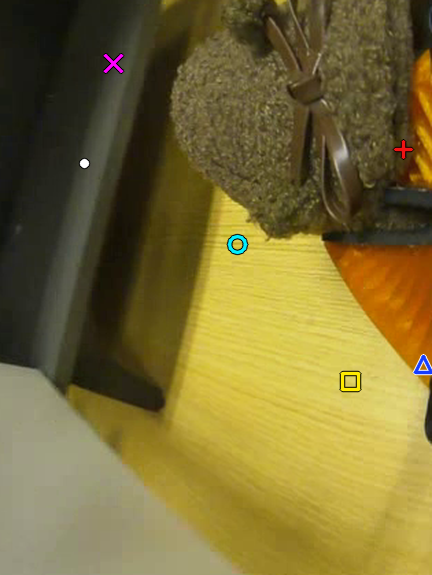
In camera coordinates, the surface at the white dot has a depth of 31.3 cm.
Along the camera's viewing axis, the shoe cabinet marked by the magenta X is 30.9 cm out.
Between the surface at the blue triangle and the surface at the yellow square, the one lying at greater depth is the surface at the yellow square.
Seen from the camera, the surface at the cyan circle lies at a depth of 33.2 cm.
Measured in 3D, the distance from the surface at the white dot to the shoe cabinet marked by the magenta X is 8.8 cm.
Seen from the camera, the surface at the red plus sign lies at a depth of 9.9 cm.
